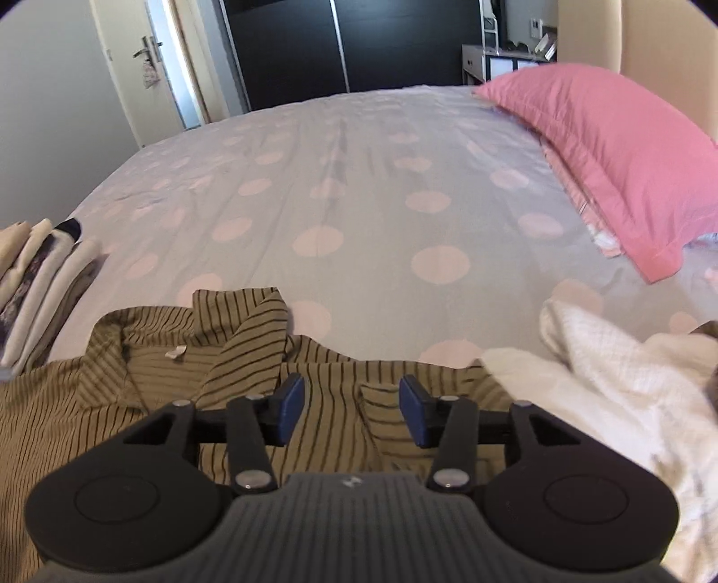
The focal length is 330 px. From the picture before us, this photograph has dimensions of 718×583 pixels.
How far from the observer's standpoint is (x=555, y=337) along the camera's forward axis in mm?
275

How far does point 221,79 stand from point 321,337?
1986 mm

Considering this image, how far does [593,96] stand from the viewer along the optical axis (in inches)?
16.72

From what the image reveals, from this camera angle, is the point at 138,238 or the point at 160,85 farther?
the point at 160,85

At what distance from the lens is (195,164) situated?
78.3 cm

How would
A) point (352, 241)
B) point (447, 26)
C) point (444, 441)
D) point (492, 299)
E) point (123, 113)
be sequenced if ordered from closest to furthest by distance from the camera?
point (444, 441)
point (492, 299)
point (352, 241)
point (447, 26)
point (123, 113)

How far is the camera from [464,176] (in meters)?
0.53

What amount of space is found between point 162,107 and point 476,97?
5.474 feet

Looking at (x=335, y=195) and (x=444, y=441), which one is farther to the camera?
(x=335, y=195)

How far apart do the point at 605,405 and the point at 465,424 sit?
18.8 centimetres

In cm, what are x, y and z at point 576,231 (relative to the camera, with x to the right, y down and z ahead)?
(32.1, -10.6, 40.1)

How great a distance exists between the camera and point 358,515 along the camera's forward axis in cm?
4.8

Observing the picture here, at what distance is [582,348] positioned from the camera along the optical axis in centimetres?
23.8

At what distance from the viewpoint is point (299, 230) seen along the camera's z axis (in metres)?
0.48

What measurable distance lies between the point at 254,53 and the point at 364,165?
5.342 feet

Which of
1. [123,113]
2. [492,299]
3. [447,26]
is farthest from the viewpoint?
[123,113]

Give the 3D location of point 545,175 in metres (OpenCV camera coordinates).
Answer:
(0.351, -0.234, 0.509)

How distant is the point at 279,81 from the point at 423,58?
2.747ft

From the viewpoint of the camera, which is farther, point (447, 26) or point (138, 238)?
point (447, 26)

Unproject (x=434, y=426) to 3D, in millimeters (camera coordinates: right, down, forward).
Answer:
(24, 35, 91)

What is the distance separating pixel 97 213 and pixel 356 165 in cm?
75.1

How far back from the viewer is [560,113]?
0.49 m

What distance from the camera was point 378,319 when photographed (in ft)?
1.15
